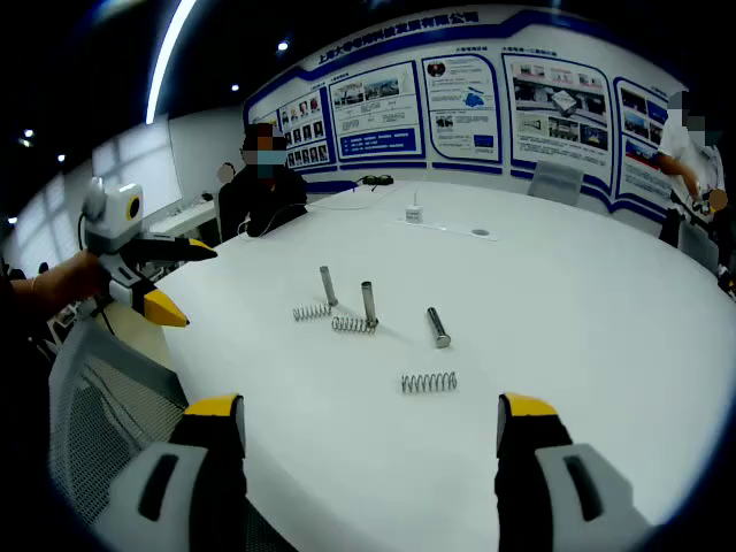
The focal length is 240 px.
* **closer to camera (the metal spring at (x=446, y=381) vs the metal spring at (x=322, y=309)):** the metal spring at (x=446, y=381)
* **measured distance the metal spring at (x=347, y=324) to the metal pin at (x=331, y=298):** 5cm
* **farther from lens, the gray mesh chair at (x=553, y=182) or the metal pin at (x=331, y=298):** the gray mesh chair
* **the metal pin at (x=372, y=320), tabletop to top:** 5cm
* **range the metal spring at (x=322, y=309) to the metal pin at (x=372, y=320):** 8cm
